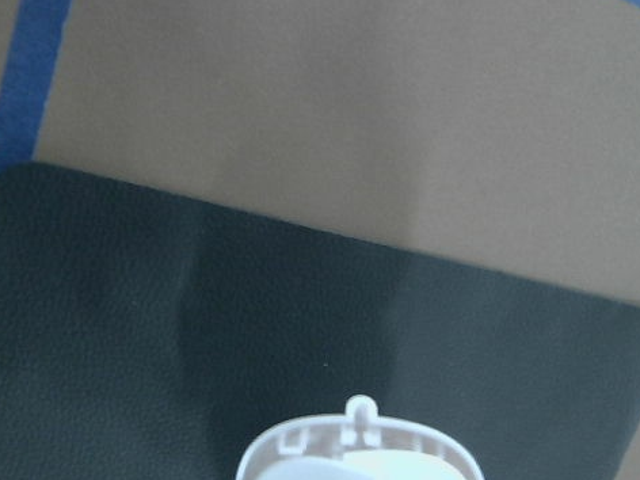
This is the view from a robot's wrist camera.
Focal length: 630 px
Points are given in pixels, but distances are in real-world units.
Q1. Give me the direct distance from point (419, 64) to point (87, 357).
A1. 113 mm.

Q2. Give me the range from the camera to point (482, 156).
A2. 172 mm.

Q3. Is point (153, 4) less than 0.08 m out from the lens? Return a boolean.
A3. False

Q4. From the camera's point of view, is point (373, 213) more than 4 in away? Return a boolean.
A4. True

